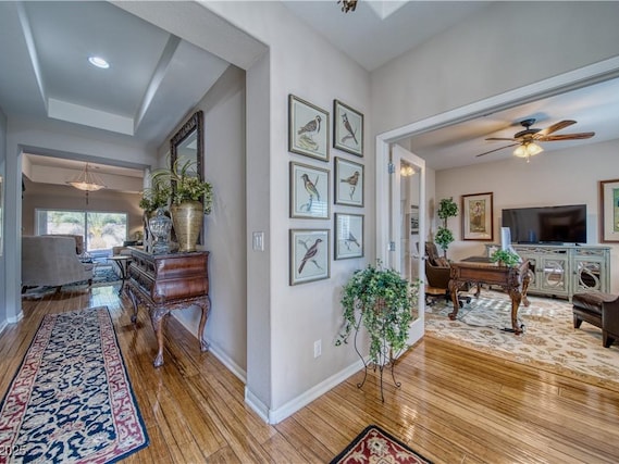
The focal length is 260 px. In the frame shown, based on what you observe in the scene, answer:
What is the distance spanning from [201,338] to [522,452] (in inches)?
101

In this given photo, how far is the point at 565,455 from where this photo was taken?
54.0 inches

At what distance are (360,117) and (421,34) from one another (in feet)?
2.34

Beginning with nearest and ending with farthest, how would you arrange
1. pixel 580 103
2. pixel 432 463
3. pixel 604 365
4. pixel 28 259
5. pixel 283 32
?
pixel 432 463 → pixel 283 32 → pixel 604 365 → pixel 580 103 → pixel 28 259

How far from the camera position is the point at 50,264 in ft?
15.5

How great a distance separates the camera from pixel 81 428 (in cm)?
157

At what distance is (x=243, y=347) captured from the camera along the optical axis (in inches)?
84.9

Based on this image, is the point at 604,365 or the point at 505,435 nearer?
the point at 505,435

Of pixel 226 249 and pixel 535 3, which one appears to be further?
pixel 226 249

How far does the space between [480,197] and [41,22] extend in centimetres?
682

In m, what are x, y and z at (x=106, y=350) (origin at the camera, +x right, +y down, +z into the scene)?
(-2.03, 1.19, 2.60)

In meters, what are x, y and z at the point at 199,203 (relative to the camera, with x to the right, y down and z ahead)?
(-1.07, -0.28, 2.51)

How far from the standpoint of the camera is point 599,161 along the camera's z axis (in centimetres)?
421

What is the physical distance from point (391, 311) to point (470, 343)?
165cm

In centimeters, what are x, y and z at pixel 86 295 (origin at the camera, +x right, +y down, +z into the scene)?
(-413, 117, 482)

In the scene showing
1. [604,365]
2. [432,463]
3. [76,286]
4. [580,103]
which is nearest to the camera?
[432,463]

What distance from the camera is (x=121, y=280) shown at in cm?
613

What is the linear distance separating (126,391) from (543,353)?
3.73 metres

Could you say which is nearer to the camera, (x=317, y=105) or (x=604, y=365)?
(x=317, y=105)

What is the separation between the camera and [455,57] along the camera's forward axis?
6.01 ft

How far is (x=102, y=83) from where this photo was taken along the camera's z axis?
289cm

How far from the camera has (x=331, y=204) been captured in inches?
79.3

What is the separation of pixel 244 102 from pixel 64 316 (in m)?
3.90
